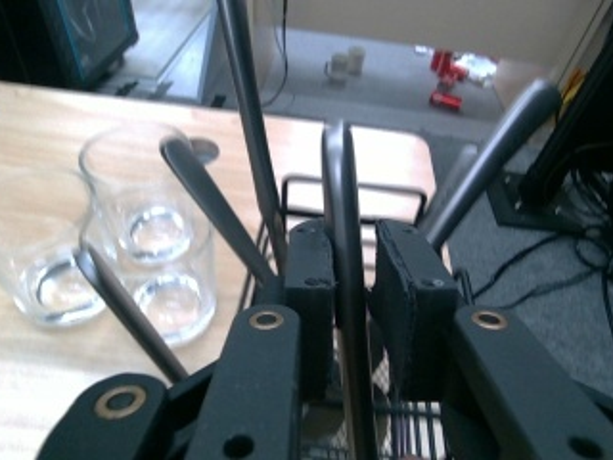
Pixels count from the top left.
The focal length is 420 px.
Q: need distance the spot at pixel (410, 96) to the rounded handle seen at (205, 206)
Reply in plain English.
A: The Euclidean distance from the spot at pixel (410, 96) to the rounded handle seen at (205, 206) measures 196.5 centimetres.
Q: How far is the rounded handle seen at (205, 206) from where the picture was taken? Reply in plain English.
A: The distance between the lens and the rounded handle seen at (205, 206) is 15.4 centimetres.
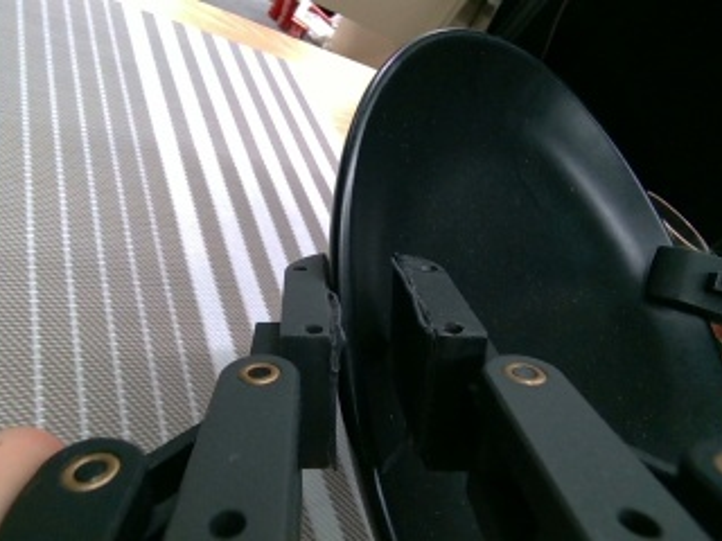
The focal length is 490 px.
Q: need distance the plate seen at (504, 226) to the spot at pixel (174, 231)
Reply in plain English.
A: The Euclidean distance from the plate seen at (504, 226) to the spot at pixel (174, 231) measures 14.7 centimetres.
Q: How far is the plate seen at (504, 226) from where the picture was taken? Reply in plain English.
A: The distance between the lens and the plate seen at (504, 226) is 20.3 centimetres.
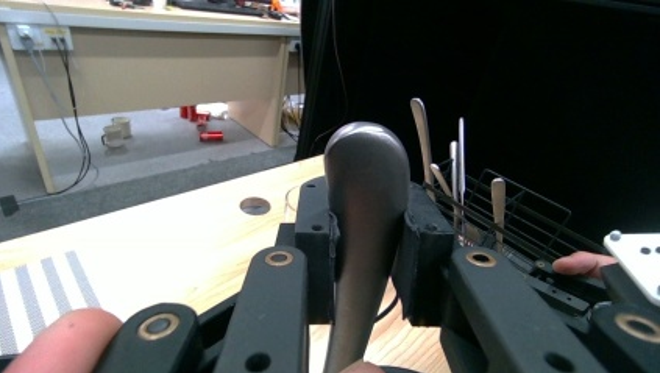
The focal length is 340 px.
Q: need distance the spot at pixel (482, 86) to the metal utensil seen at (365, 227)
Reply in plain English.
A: The Euclidean distance from the spot at pixel (482, 86) to the metal utensil seen at (365, 227) measures 123.4 centimetres.
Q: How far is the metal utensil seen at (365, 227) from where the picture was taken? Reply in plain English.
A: The distance between the lens and the metal utensil seen at (365, 227) is 9.0 centimetres.
